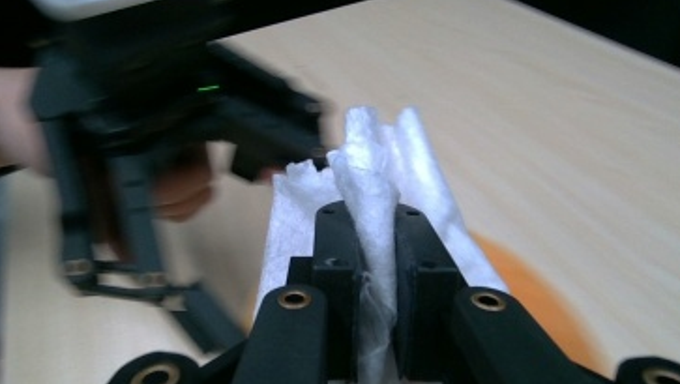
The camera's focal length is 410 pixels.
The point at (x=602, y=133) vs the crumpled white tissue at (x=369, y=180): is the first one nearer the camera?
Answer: No.
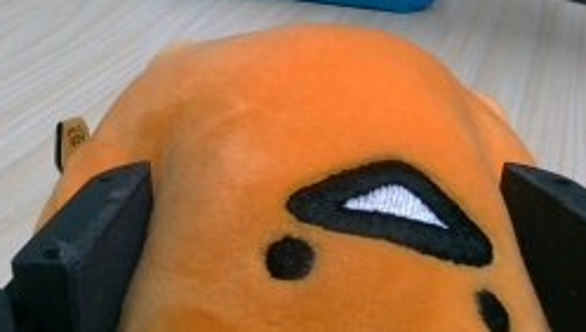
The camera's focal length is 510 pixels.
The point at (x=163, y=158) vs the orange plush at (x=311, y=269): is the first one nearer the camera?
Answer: No.
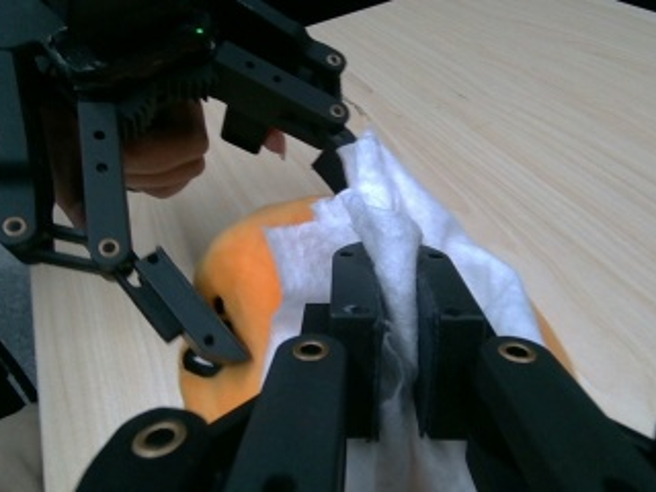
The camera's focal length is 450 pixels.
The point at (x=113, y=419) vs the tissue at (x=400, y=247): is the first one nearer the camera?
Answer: No.
